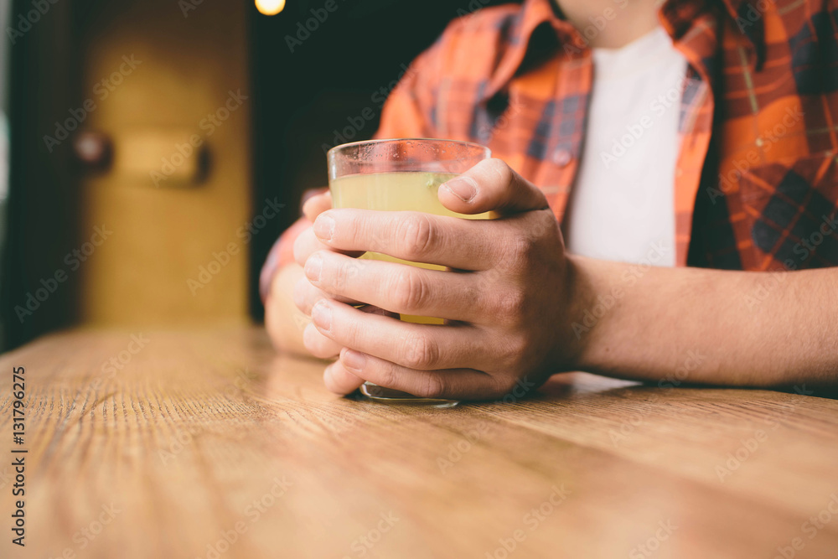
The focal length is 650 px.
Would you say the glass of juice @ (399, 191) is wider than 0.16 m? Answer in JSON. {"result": false}
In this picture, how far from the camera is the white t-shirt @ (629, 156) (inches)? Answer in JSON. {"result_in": 23.2}
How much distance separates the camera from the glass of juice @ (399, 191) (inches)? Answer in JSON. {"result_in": 12.0}
